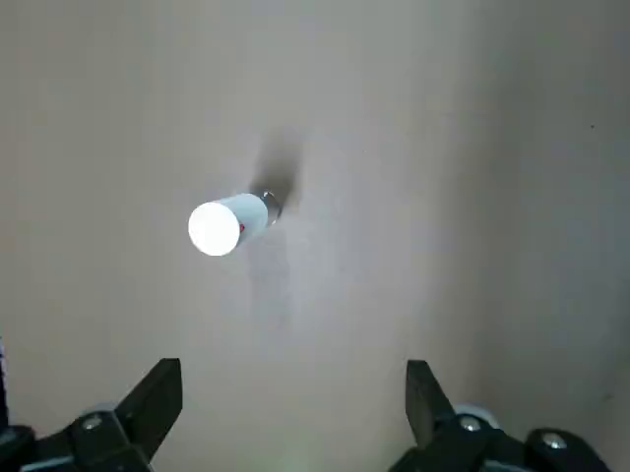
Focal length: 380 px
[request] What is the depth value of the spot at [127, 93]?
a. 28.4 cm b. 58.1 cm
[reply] b.
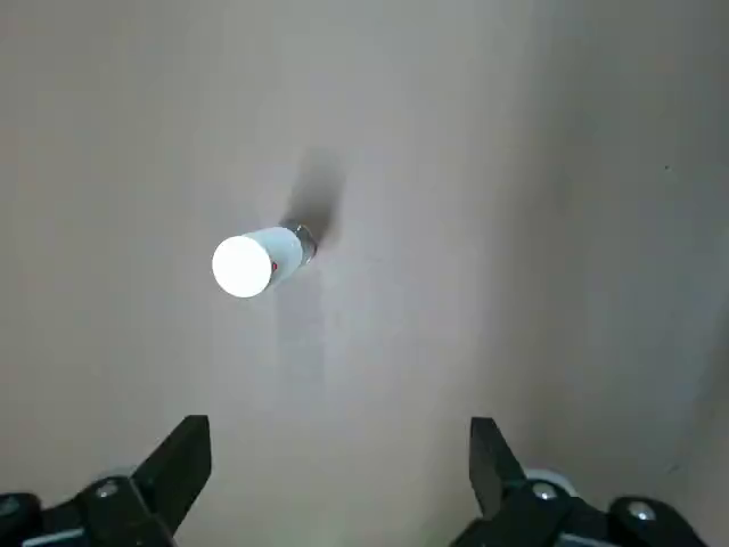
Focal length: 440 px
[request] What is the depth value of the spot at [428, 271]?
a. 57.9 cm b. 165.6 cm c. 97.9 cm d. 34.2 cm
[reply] a.
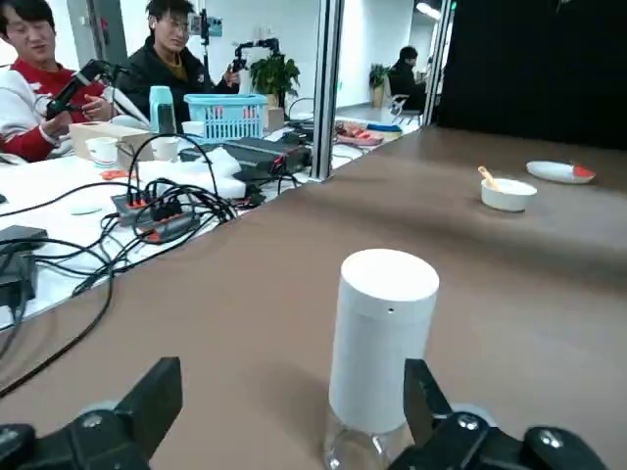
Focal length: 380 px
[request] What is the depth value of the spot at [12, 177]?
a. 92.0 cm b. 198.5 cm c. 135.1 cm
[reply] a.
